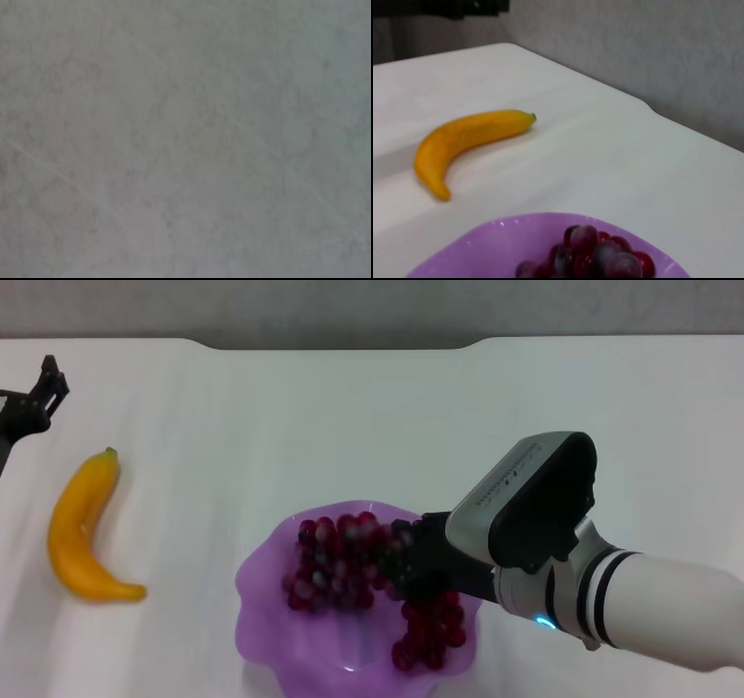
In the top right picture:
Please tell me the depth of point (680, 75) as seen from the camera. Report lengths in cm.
About 58.5 centimetres

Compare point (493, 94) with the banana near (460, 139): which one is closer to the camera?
The banana near (460, 139)

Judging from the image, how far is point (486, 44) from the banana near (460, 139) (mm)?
About 575 millimetres

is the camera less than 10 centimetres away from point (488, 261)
No

